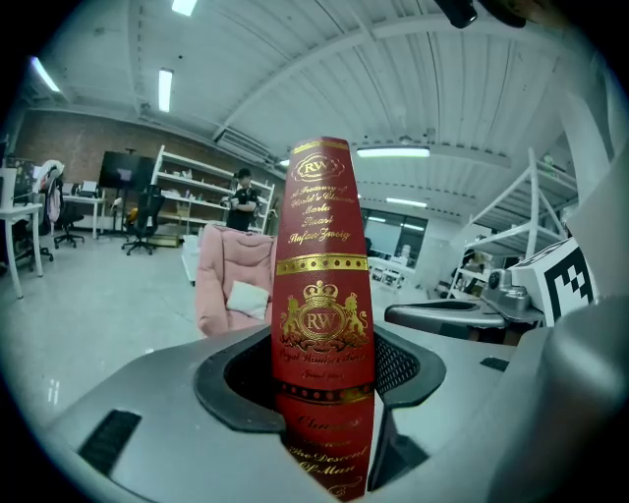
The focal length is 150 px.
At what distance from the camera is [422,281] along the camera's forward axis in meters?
4.553

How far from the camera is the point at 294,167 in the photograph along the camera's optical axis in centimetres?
10.7

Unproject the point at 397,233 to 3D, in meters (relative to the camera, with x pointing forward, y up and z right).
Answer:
(5.287, 0.699, 3.066)

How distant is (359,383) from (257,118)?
361.1 cm

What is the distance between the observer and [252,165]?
3.850m

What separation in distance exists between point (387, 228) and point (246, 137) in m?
5.508

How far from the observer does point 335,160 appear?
0.104 meters

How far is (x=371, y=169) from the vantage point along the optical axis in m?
3.398

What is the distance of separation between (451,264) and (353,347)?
6.081m

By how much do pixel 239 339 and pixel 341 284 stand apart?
7.0cm

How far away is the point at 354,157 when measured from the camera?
10.085ft

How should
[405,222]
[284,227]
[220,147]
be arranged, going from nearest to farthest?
[284,227] < [220,147] < [405,222]

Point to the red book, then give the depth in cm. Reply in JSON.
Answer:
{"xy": [323, 296], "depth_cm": 8.1}

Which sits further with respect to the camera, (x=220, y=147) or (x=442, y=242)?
(x=442, y=242)

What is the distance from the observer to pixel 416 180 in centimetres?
313.8

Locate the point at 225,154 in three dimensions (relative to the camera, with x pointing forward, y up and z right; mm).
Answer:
(3203, 2610, -2477)

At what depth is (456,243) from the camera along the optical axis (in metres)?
4.058

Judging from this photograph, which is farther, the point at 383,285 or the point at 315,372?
the point at 383,285
